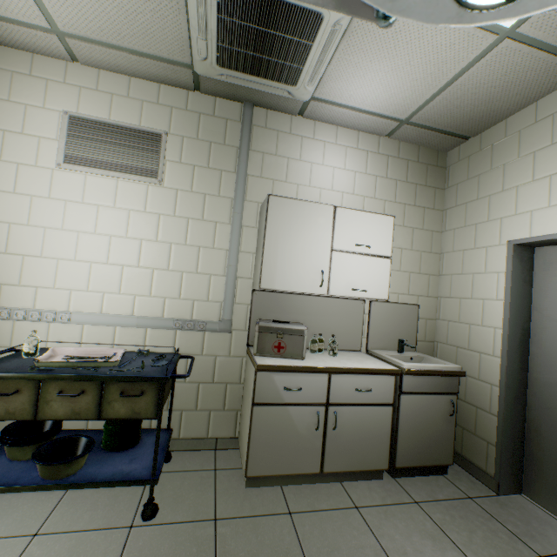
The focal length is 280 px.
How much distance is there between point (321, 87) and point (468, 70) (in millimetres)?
1109

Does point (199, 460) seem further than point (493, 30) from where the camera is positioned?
Yes

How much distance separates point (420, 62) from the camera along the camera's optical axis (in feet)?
6.77

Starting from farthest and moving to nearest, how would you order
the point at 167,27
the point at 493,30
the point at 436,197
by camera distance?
the point at 436,197, the point at 167,27, the point at 493,30

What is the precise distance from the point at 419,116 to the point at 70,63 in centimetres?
316

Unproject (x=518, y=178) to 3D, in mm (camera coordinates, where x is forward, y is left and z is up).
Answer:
(2420, -2083, 866)

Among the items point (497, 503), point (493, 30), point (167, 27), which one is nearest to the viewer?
point (493, 30)

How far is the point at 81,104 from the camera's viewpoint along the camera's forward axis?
7.88ft

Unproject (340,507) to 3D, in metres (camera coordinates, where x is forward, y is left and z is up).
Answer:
(2.00, -0.45, -1.65)

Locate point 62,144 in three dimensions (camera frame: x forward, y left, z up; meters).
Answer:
(2.35, 1.83, 1.13)

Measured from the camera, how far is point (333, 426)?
7.33 feet

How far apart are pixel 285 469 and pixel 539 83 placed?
11.7 feet

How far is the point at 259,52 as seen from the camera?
2.03m

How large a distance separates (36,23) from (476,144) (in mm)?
3935

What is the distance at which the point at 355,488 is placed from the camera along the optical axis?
2215mm

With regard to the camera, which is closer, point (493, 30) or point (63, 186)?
point (493, 30)

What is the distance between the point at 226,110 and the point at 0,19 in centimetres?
170

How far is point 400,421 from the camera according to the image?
7.80ft

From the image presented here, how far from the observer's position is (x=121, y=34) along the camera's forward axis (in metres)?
2.07

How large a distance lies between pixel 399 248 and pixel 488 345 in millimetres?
1223

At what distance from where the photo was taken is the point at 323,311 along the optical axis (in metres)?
2.85

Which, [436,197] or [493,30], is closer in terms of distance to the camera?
[493,30]

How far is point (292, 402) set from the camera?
216cm
